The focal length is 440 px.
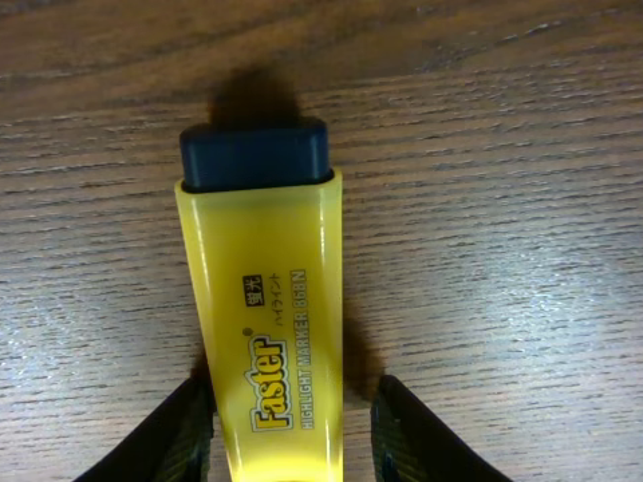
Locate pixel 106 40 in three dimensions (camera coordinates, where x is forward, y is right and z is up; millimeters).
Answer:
(64, -33, 31)

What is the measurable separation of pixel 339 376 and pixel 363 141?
43mm

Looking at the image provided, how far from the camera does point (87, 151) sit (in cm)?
7.1

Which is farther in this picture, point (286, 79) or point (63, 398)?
point (63, 398)

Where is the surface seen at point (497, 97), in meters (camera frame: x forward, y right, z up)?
(0.074, 0.029, 0.024)

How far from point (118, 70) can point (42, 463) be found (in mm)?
94

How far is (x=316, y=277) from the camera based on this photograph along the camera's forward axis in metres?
0.070

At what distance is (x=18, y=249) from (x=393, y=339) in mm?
76

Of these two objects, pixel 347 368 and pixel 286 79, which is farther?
pixel 347 368

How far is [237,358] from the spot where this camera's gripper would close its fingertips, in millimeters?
26

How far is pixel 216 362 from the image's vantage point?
0.076 meters

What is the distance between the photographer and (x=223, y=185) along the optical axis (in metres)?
0.063

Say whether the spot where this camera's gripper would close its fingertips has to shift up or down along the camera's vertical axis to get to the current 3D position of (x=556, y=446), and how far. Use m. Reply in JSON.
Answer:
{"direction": "down", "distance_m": 0.017}

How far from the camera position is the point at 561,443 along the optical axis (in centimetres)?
11.1

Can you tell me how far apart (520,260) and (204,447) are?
0.074 m

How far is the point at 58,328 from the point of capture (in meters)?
0.084

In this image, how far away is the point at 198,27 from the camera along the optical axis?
0.065m

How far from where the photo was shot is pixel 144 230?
0.255 ft

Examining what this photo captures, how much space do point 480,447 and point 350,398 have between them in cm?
3.8

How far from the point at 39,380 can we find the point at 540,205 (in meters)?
0.108

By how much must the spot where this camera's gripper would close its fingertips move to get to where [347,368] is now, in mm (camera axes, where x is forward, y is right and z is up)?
(1, 13, 6)

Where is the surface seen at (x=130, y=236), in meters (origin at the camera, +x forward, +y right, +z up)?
(0.078, -0.035, 0.001)

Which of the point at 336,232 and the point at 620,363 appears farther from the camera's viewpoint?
the point at 620,363

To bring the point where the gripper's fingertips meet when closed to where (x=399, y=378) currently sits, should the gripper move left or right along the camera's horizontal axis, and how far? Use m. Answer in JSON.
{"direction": "right", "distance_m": 0.024}

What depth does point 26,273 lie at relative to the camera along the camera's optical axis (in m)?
0.079
